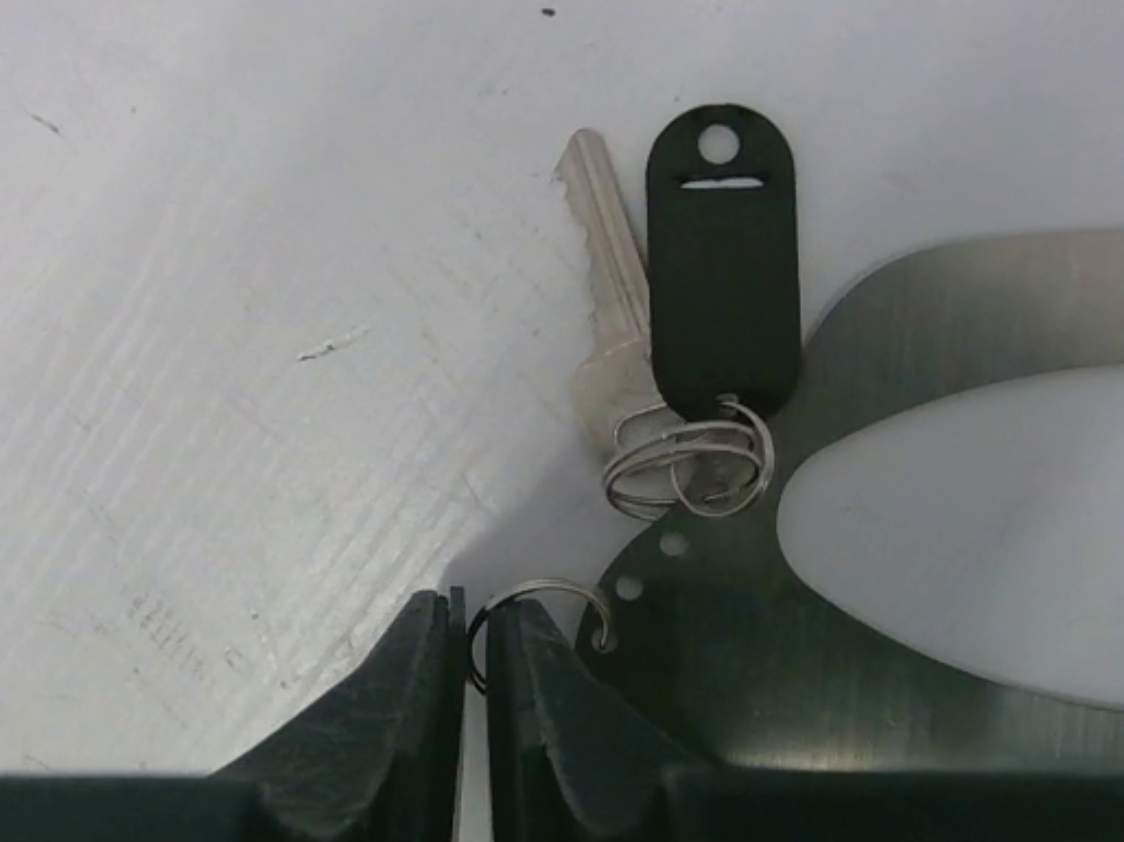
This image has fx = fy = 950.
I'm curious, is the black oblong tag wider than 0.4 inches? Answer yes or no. Yes.
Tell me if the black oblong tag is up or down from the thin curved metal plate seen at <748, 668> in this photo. up
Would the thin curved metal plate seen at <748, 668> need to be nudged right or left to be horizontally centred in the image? left
